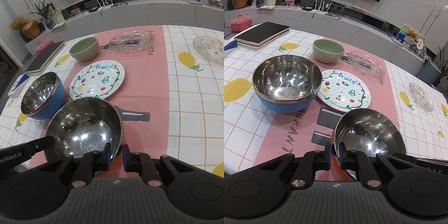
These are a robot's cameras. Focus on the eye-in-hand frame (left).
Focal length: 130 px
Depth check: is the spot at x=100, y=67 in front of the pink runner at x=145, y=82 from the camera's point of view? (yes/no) no
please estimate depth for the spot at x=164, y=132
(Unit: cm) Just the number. 20.4
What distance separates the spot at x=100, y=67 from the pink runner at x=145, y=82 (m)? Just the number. 0.135
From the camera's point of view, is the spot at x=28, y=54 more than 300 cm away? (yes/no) no
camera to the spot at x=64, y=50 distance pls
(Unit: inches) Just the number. 20.0
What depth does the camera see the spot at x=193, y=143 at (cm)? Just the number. 17.8
